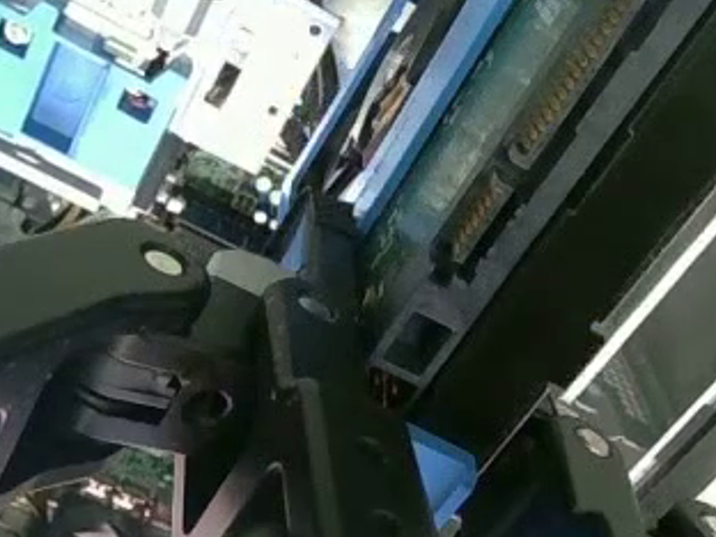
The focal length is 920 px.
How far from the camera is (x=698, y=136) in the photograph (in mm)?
102

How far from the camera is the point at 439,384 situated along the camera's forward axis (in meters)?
0.119

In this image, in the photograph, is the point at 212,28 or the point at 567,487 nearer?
the point at 567,487

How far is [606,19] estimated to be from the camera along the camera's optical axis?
10.3cm

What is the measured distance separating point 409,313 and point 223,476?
1.24 inches

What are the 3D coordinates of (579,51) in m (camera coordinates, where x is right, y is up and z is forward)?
(0.025, 0.024, 0.105)

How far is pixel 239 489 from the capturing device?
0.103 metres

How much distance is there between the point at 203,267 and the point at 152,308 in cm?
1.3

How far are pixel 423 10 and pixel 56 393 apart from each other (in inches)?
4.31

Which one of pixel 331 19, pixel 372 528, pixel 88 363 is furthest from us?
pixel 331 19

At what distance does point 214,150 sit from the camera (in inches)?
12.36

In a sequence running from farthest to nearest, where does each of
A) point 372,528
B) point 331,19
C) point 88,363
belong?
point 331,19
point 88,363
point 372,528

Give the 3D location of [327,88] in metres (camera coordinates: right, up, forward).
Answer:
(-0.012, 0.066, 0.346)

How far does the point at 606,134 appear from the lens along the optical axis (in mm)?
104

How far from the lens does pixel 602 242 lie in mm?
109

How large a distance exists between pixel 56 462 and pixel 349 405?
3.9cm

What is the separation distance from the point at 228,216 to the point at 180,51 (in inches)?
7.14

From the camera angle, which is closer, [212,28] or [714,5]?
[714,5]

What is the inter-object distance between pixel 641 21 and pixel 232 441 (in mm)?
68

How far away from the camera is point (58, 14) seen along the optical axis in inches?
11.31

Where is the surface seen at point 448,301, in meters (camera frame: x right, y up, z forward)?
(0.011, -0.004, 0.114)

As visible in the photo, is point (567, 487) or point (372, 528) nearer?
point (372, 528)

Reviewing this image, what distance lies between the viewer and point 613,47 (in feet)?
0.335
